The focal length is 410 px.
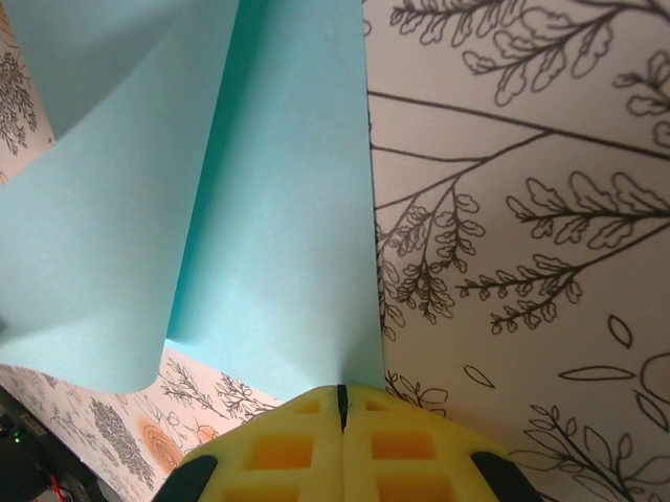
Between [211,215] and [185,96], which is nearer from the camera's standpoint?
[185,96]

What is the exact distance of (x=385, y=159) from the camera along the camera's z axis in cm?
6.4

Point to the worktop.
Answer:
(523, 209)

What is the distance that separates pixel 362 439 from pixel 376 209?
1.50 inches

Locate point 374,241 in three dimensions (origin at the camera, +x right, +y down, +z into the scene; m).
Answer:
(0.006, -0.002, 0.072)

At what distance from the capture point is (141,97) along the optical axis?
0.068m

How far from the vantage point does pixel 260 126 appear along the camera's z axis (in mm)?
76

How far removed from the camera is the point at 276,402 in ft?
0.372

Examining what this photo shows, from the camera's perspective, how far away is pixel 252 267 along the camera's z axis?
95 mm

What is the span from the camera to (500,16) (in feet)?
0.158

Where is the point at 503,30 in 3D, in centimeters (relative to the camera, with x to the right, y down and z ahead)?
(2.0, -2.6, 4.9)

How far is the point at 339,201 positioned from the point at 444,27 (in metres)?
0.032

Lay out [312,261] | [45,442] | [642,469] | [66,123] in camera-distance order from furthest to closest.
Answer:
[45,442]
[66,123]
[312,261]
[642,469]

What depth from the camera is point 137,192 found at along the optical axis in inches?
3.06

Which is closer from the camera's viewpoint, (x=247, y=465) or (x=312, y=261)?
(x=247, y=465)

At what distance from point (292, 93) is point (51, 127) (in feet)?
0.317

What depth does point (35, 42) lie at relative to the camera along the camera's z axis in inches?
4.17

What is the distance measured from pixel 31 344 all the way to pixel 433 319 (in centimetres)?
8.8
